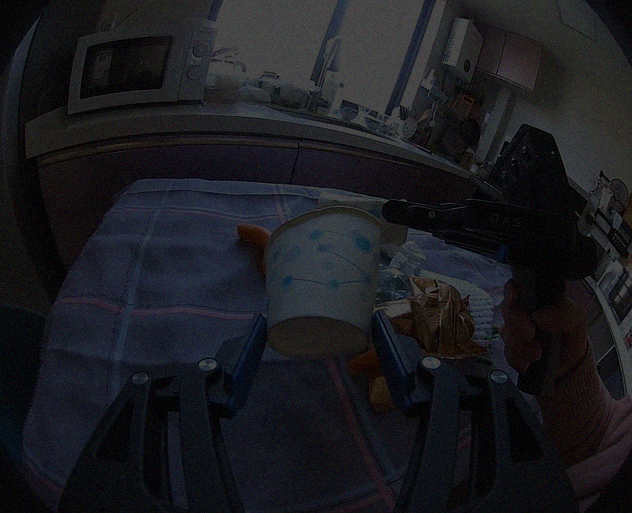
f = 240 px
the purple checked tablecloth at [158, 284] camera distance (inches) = 7.2
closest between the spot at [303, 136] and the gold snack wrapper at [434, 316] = gold snack wrapper at [434, 316]
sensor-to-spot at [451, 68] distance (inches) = 49.8
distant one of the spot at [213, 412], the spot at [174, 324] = spot at [174, 324]
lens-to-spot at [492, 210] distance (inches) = 4.7
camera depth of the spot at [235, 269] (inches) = 9.0
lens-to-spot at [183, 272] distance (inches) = 8.0
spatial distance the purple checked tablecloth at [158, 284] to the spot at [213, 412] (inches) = 6.4
